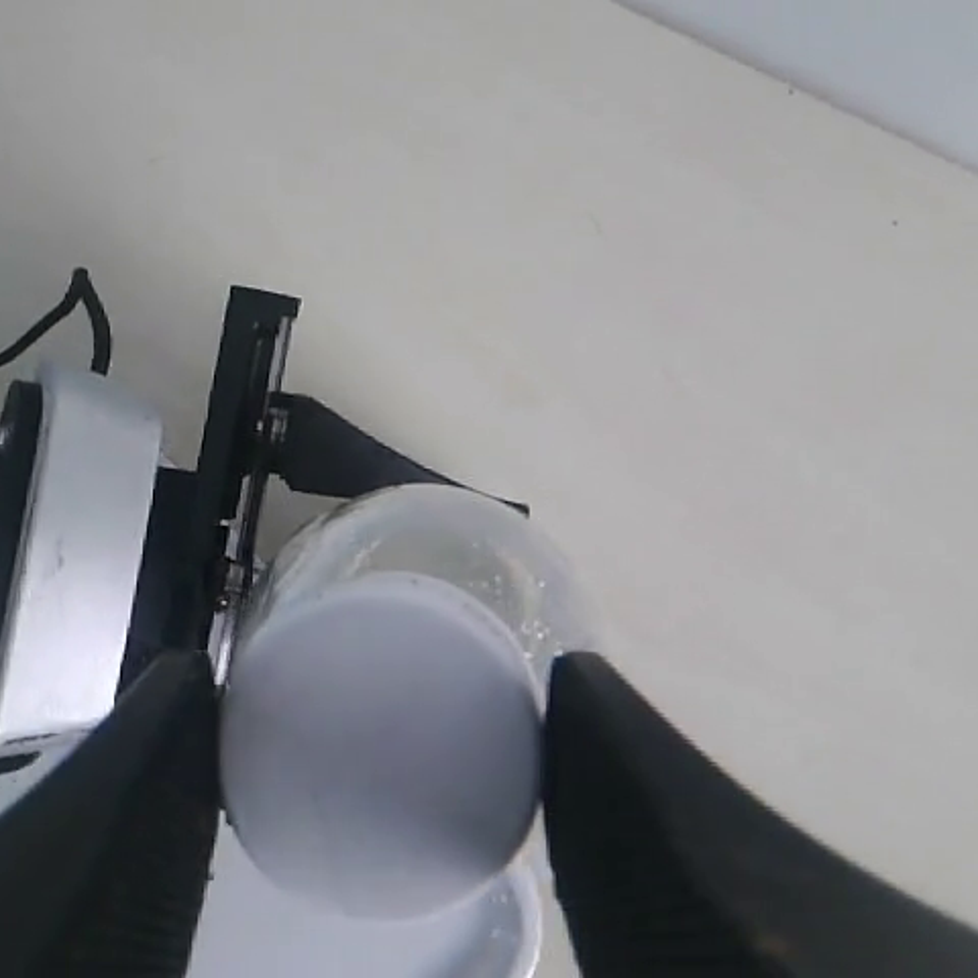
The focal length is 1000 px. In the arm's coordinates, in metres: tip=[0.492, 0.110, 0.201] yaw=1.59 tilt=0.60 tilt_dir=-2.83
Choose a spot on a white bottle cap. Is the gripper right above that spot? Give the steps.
White bottle cap: at (379, 740)
Where the gripper would land: (490, 693)
Offset right in the picture ≈ 0.003 m
Offset up in the picture ≈ 0.000 m
Picture right, in the arm's axes = (cos(yaw), sin(yaw)) = (cos(1.59), sin(1.59)) = (-0.019, 1.000)
Picture up, in the arm's axes = (-sin(yaw), cos(yaw)) = (-1.000, -0.019)
Move = offset right × picture right + offset up × picture up = 0.003 × (-0.019, 1.000) + 0.000 × (-1.000, -0.019) = (0.000, 0.003) m
Target = tip + move = (0.492, 0.110) + (0.000, 0.003) = (0.492, 0.113) m
Distance to move = √(0.000² + 0.003²) = 0.003 m
Lined up (within 0.02 m)? 0.003 < 0.02, so yes
